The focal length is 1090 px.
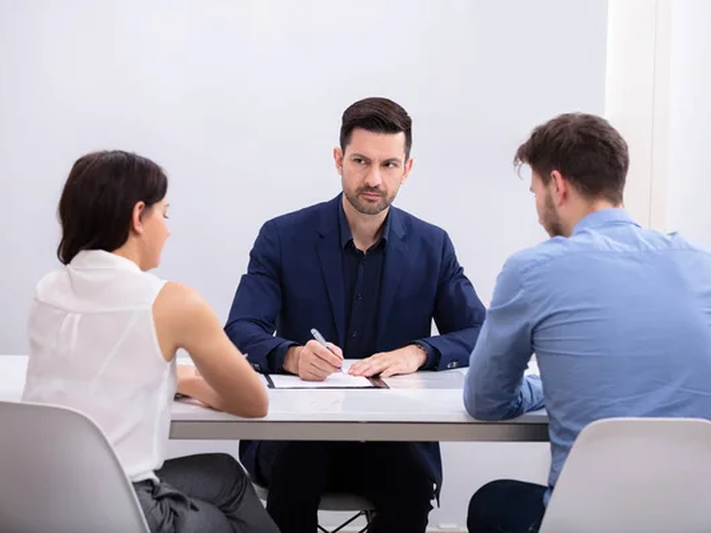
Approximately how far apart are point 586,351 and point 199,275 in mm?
2313

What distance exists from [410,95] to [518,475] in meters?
1.59

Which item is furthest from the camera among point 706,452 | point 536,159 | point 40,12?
point 40,12

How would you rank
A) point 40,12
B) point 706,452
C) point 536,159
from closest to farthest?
point 706,452, point 536,159, point 40,12

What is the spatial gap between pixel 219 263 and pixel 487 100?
3.99 ft

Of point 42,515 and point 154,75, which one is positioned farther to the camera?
point 154,75

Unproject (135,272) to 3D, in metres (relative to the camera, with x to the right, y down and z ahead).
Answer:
(-0.44, 0.01, 2.20)

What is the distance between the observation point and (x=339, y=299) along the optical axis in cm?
323

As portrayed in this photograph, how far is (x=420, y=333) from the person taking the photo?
10.9 feet

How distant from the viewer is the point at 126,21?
4172 mm

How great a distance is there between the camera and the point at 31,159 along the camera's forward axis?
4165 mm

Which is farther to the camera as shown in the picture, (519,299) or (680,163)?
(680,163)

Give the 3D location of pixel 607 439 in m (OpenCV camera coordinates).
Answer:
(0.46, 0.32, 2.01)

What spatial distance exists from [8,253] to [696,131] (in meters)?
2.69

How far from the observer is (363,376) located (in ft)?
9.20

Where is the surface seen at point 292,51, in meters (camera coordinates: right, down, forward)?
(-0.24, -0.83, 4.19)

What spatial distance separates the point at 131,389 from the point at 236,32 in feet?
7.70

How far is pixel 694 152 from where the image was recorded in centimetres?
423

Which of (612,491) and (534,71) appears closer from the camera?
(612,491)

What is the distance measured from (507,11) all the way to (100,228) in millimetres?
2471

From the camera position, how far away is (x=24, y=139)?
13.7 feet

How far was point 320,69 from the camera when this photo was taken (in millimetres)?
4205

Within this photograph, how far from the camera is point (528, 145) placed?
97.3 inches
